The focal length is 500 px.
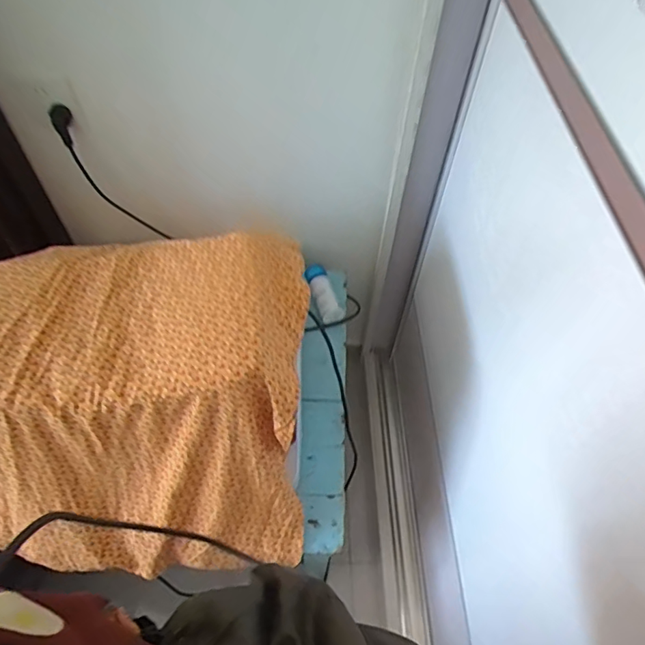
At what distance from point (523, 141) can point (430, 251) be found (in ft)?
1.416

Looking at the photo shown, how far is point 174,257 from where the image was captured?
74.5 cm

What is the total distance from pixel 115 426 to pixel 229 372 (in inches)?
7.20

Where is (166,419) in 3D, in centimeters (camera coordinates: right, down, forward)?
(-20.4, 12.7, 64.9)

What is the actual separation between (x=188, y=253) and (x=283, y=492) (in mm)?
383

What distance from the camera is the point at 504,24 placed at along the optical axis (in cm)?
62.7

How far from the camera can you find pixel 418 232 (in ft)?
3.290

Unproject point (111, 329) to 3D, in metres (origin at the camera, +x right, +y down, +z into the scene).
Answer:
(-0.289, 0.010, 0.683)

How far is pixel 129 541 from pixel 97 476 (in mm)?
130

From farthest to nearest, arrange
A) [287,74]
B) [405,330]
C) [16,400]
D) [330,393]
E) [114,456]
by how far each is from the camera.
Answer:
[287,74], [405,330], [330,393], [114,456], [16,400]

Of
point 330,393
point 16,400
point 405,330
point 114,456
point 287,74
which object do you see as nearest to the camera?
point 16,400

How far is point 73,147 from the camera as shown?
2.976 ft

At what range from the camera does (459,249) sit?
2.696 ft

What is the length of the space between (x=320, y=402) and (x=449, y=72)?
58.6 cm

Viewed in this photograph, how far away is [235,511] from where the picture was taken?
74.2 centimetres

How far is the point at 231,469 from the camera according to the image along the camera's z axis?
69.1cm

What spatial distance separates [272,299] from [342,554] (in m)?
0.767

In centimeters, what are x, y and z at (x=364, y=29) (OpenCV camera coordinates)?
(10.5, -73.2, 124.2)

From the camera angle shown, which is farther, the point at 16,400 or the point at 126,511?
the point at 126,511

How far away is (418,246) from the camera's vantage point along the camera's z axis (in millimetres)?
1041

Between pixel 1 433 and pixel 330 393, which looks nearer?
pixel 1 433

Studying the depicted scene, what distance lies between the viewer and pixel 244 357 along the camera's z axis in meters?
0.614

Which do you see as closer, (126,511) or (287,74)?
(126,511)
